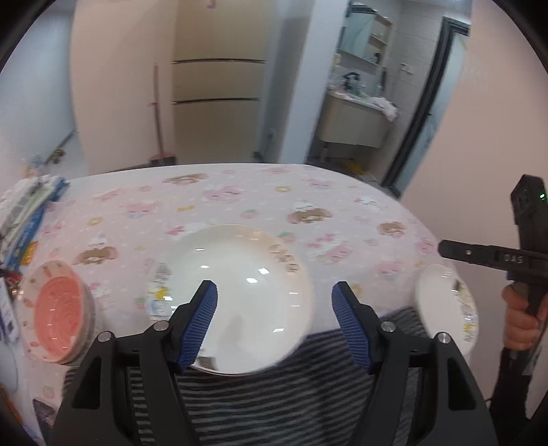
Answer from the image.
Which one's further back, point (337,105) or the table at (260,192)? Point (337,105)
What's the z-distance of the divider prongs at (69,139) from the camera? Not in this picture
